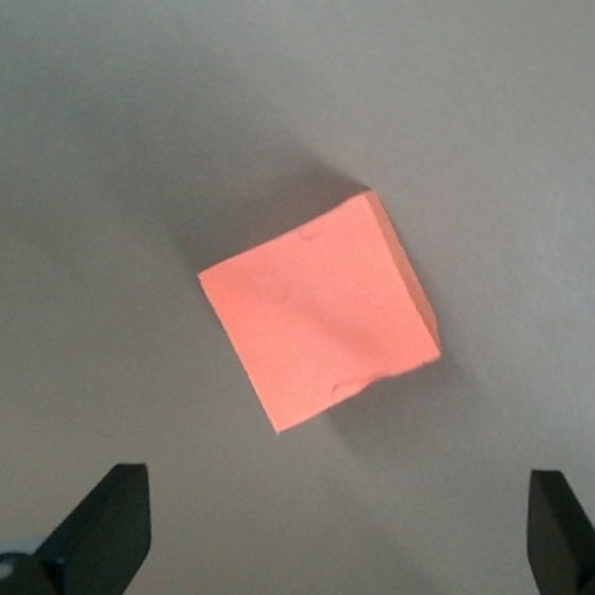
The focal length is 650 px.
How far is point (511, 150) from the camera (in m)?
0.26
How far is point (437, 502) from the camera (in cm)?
27.3
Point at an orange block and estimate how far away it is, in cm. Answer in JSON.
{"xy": [319, 329], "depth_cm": 20.4}
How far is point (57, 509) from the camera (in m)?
0.28
